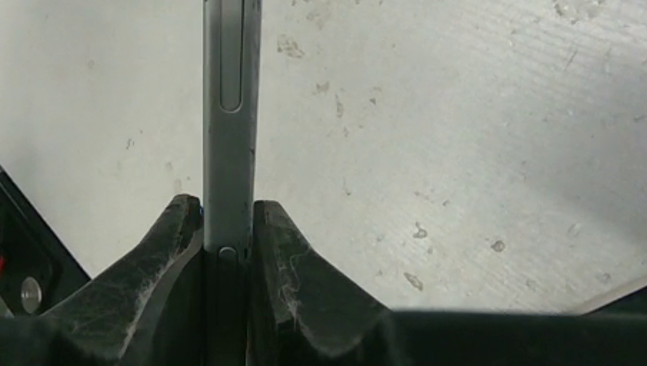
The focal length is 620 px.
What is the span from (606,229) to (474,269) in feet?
0.189

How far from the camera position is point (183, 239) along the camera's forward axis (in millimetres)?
110

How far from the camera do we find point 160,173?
1.376 feet

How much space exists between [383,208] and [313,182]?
1.78 inches

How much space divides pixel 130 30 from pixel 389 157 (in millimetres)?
235

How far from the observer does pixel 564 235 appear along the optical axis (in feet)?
0.907

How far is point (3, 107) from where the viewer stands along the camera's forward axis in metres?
0.547

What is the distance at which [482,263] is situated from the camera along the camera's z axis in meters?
0.296

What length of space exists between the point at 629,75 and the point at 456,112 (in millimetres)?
72

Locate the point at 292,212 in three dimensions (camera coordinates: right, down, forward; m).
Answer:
(-0.019, 0.016, 0.355)

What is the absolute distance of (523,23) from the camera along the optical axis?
0.940 ft

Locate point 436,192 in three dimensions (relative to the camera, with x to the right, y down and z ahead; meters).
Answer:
(0.053, 0.004, 0.308)

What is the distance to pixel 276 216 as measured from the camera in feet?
0.413

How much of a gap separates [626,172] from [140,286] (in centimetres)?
23.0

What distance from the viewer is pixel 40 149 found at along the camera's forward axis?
507 mm

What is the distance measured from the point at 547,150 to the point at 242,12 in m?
0.226

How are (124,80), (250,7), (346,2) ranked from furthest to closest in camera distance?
(124,80) > (346,2) > (250,7)

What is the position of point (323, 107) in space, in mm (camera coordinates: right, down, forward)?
(-1, -42, 345)

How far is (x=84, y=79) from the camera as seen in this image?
1.553ft

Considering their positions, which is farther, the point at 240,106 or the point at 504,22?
the point at 504,22

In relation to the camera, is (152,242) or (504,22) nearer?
(152,242)

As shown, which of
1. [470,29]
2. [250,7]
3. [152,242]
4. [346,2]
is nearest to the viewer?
[250,7]
